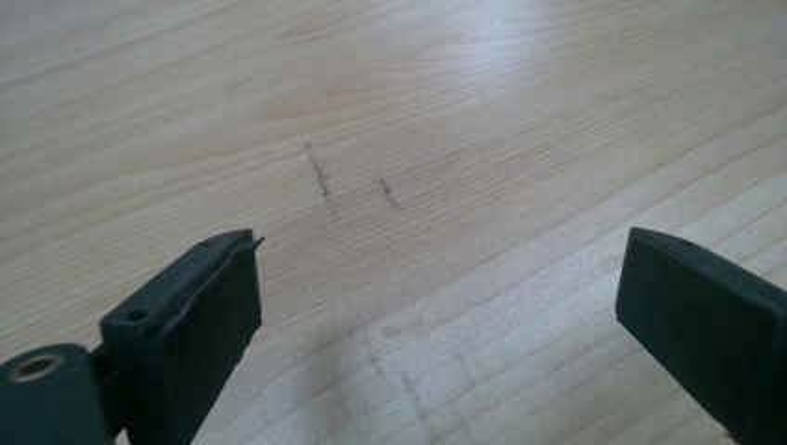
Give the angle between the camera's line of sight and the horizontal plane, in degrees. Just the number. 58
